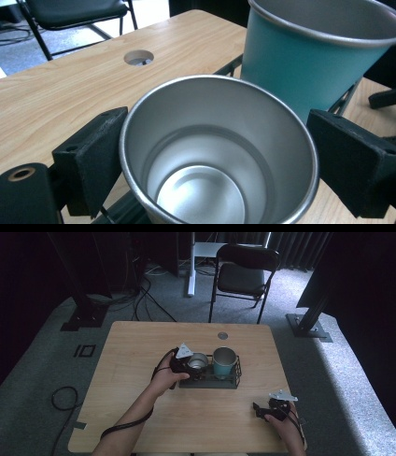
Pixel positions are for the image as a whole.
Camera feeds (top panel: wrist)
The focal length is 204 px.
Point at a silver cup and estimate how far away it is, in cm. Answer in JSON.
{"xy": [219, 154], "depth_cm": 12.4}
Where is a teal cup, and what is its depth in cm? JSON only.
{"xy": [308, 60], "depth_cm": 9.8}
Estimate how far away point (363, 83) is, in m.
0.343
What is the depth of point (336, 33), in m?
0.140
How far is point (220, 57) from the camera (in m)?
0.366
